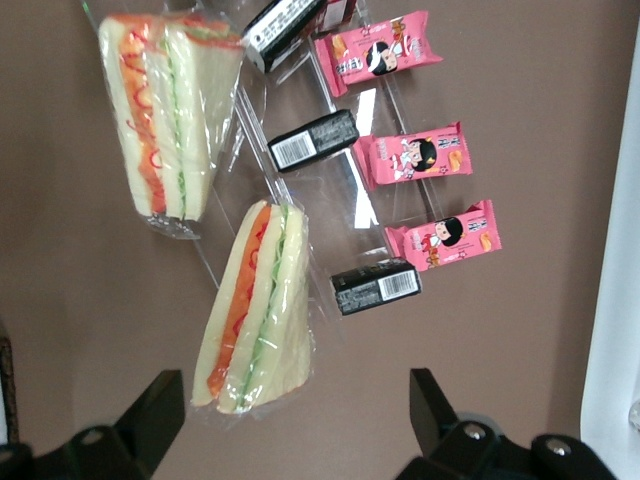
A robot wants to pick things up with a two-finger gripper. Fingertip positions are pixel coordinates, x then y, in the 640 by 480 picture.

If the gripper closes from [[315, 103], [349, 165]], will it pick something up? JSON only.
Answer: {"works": true}

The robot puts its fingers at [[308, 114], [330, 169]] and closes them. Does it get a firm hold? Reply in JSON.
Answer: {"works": true}

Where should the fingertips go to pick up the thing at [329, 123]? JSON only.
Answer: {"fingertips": [[297, 117], [322, 174]]}

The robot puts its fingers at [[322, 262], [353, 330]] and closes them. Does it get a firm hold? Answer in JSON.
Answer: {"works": false, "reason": "blocked"}

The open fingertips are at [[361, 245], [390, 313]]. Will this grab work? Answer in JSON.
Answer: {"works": true}

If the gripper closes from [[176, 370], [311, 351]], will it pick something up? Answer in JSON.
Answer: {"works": true}

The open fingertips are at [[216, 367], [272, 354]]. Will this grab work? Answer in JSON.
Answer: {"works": false, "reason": "too_narrow"}

